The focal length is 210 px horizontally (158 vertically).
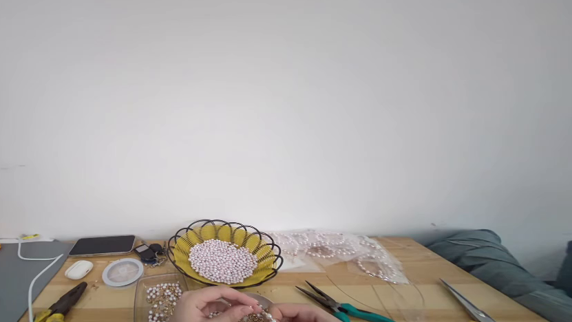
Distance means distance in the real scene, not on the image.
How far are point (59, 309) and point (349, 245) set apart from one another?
1.919 feet

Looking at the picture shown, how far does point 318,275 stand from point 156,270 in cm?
31.9

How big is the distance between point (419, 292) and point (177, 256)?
430 mm

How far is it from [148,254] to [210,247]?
14.1cm

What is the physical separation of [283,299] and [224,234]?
0.19m

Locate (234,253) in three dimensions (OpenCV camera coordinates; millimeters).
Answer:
(-91, 258, 431)

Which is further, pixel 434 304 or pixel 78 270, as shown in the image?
pixel 434 304

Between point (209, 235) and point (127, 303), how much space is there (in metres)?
0.24

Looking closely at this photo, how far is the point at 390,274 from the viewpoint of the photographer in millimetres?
508

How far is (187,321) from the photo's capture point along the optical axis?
192 millimetres

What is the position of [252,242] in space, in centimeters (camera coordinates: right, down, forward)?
(-6.0, 23.5, 46.7)

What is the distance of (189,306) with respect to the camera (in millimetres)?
203

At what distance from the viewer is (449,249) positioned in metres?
0.65

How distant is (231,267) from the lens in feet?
1.27

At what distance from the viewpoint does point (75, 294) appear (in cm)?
22.5

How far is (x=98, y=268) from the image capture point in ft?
0.98

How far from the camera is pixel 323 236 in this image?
553 mm

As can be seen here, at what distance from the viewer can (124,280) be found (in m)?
0.29

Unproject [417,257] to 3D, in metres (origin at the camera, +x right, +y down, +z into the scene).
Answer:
(0.257, 0.278, 0.597)
